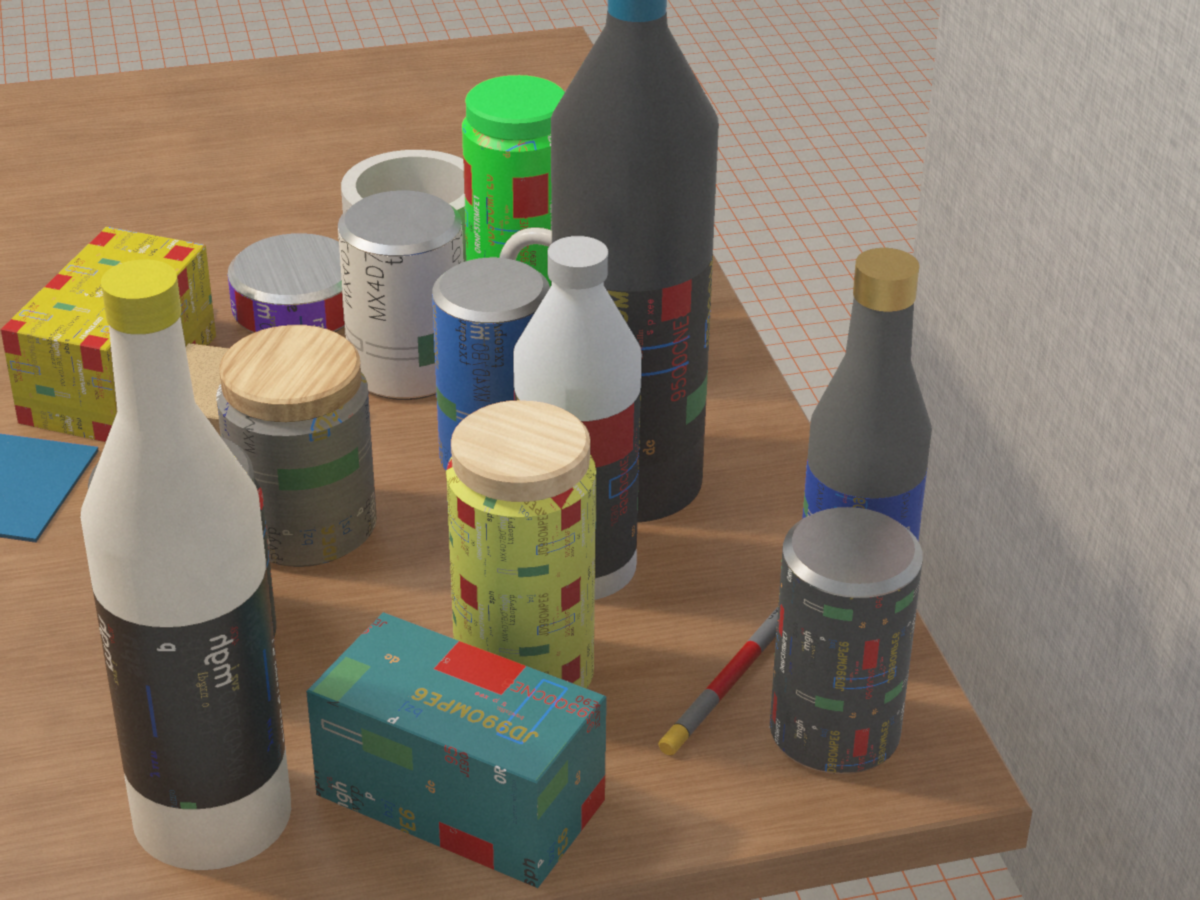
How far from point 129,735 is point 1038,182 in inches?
38.62

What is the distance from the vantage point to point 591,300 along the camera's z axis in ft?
3.539

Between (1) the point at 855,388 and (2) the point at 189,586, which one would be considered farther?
(1) the point at 855,388

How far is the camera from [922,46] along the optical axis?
337.9cm

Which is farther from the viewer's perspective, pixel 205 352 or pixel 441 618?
pixel 205 352

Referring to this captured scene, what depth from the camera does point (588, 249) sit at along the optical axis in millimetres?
1077

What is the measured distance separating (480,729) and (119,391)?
23.3 centimetres

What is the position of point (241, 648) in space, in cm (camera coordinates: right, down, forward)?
(-15.8, 8.7, 94.3)

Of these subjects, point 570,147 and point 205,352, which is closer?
point 570,147

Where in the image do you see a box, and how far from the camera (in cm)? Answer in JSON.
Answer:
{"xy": [77, 333], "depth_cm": 125.2}

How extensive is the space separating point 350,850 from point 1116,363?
81.9 centimetres

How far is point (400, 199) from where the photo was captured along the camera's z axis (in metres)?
1.300

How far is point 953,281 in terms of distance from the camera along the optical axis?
1902 millimetres

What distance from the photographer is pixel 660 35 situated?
42.59 inches

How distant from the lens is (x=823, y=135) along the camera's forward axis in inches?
123.40

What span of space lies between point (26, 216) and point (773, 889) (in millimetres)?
770

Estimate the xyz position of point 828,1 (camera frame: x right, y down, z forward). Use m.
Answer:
(0.374, -0.735, 3.514)

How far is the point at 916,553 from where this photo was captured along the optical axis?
100.9 centimetres
